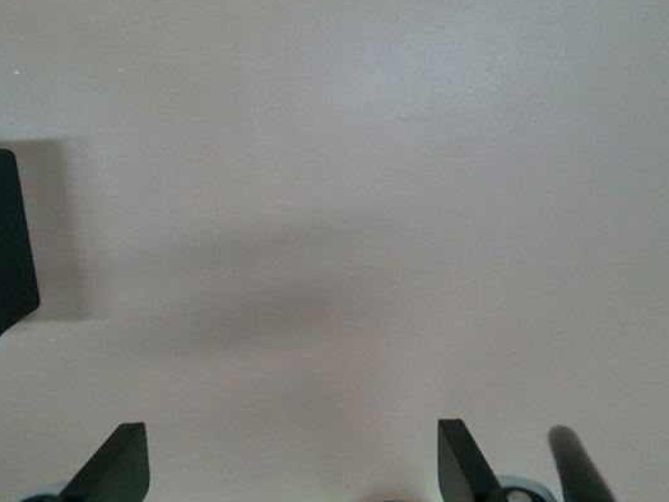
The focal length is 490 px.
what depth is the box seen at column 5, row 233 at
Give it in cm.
60.6 cm
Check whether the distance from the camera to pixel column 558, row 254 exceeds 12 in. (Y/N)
Y
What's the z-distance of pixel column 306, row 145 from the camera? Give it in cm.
62.6 cm
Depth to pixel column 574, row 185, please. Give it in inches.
24.5 in
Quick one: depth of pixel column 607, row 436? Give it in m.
0.697 m
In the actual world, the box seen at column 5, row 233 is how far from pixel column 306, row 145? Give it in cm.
39.4 cm
